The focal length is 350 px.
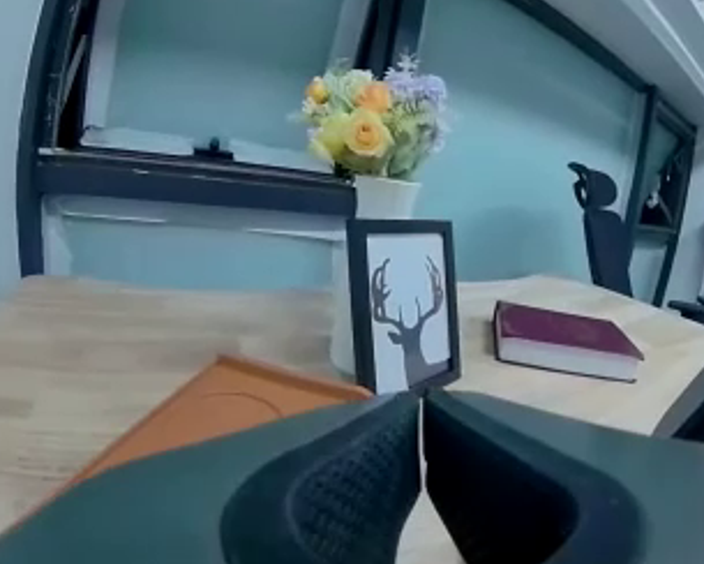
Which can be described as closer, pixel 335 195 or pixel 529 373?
pixel 529 373

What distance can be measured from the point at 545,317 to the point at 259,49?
3.320 feet

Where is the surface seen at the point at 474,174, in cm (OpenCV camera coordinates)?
(45.8, -40.6, 121.4)

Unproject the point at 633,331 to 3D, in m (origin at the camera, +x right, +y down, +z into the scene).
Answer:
(0.580, 0.125, 0.586)

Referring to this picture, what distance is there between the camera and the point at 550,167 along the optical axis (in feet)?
4.470

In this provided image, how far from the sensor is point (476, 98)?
110.8 cm

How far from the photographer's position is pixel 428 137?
41.5 centimetres

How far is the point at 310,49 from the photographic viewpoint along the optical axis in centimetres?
92.1

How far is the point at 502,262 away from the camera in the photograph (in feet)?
4.665

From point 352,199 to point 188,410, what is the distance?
848 mm

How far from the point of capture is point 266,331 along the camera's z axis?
51.1 cm

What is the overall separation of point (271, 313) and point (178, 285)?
0.547 meters

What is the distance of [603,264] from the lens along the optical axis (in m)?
0.950

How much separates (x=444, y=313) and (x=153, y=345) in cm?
36.8

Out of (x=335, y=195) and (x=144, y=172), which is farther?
(x=335, y=195)

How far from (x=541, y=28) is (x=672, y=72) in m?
0.876

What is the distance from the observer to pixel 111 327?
454mm

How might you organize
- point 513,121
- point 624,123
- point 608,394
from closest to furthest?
point 608,394 < point 513,121 < point 624,123

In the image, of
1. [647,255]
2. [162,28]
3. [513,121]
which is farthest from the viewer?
[647,255]

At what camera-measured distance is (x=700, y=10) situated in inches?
31.04

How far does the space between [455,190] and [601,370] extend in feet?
2.997

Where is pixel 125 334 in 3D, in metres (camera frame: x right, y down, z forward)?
(-0.303, 0.075, 0.446)

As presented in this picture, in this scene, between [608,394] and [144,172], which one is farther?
[144,172]
